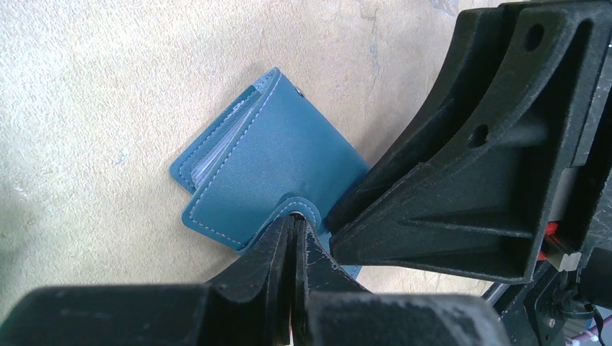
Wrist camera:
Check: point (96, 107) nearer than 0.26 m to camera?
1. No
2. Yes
2
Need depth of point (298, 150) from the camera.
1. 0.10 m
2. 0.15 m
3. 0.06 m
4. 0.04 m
2
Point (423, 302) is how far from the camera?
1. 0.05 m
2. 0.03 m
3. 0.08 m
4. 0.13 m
2
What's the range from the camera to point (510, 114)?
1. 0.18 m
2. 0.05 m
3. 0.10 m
3
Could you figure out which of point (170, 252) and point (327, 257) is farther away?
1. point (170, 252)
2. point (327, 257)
1
